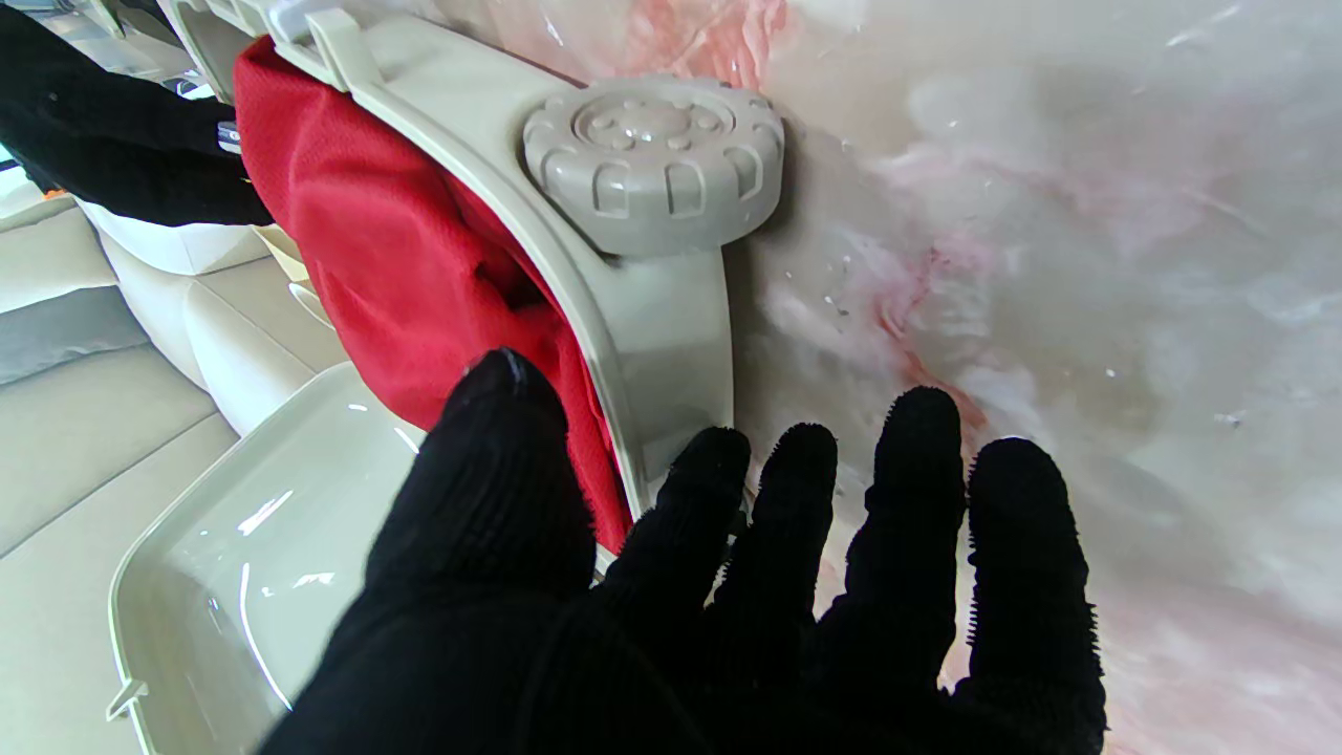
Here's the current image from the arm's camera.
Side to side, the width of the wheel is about 6 cm.
